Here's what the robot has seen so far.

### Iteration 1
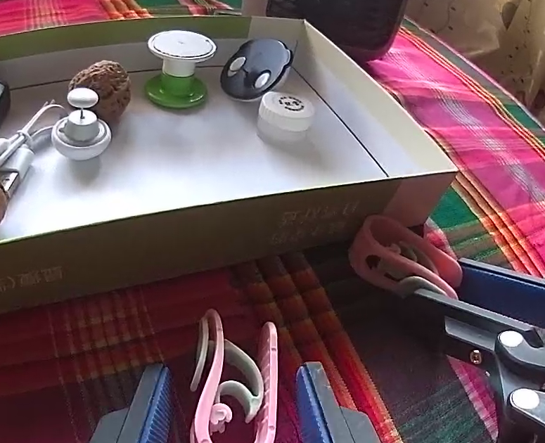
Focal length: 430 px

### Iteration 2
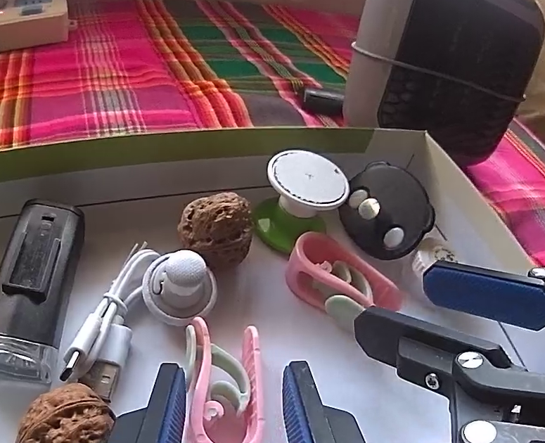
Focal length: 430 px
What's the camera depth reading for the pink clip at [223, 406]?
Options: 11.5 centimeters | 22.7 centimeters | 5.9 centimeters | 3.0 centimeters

11.5 centimeters

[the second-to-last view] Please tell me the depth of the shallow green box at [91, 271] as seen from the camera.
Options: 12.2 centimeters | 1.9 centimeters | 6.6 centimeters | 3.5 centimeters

12.2 centimeters

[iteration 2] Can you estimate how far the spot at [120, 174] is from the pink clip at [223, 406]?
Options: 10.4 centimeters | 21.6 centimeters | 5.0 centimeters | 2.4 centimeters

10.4 centimeters

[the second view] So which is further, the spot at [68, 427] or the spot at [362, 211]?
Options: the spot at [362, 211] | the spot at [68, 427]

the spot at [362, 211]

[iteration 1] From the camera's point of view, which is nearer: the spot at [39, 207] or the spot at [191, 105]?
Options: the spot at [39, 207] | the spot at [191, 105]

the spot at [39, 207]

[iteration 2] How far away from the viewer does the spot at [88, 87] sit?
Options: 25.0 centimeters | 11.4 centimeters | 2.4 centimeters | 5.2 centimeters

25.0 centimeters

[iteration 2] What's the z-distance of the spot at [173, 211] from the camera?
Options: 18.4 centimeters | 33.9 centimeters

18.4 centimeters

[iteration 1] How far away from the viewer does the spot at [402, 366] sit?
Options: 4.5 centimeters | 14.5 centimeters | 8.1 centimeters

14.5 centimeters

